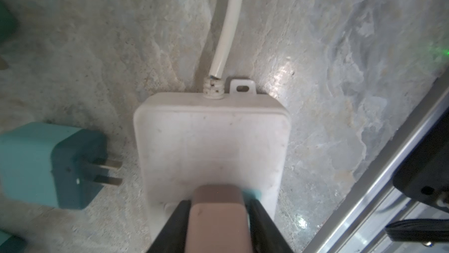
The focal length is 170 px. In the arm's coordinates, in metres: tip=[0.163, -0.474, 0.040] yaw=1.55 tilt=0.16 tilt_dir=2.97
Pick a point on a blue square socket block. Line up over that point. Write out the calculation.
Blue square socket block: at (51, 164)
Spot straight below the gripper: (216, 170)
Gap right in the image ≈ -0.089 m
Gap up in the image ≈ 0.025 m
Image right, in the arm's axes = (cos(yaw), sin(yaw)) = (cos(1.55), sin(1.55)) = (0.021, 1.000)
Image up, in the arm's axes = (-sin(yaw), cos(yaw)) = (-1.000, 0.021)
Move = gap right · image right + gap up · image up = -0.089 · (0.021, 1.000) + 0.025 · (-1.000, 0.021) = (-0.027, -0.088) m
Target = tip + move = (0.163, -0.474) + (-0.027, -0.088) = (0.136, -0.562) m
Length of the move = √((-0.027)² + (-0.088)²) = 0.092 m
Lined up before moving (within 0.02 m)? 0.092 ≥ 0.02, so no
